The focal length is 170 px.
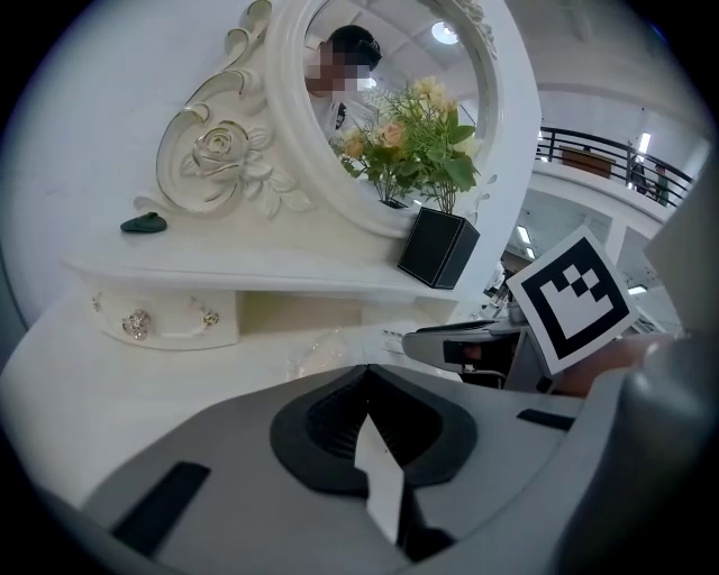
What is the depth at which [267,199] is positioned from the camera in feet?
0.63

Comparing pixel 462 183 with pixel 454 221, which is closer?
pixel 462 183

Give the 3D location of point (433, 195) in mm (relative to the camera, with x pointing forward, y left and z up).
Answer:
(269, -127, 158)

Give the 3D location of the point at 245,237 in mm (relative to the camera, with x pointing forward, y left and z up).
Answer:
(194, 153, 62)

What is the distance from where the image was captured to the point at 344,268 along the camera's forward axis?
0.20 m

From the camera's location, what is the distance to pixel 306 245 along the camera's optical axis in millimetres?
244

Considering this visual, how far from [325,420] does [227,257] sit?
0.15 meters

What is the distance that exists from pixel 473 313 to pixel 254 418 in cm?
47.4

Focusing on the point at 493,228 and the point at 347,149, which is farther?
the point at 493,228

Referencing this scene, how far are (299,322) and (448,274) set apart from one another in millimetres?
246

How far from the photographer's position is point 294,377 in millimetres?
146

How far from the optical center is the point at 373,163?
0.30m

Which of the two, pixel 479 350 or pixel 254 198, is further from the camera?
pixel 254 198

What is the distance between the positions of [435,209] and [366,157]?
17.1 centimetres

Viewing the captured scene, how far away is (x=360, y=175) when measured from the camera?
33.5 centimetres

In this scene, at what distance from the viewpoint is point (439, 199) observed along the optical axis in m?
0.25

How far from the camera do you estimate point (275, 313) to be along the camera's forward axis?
217mm
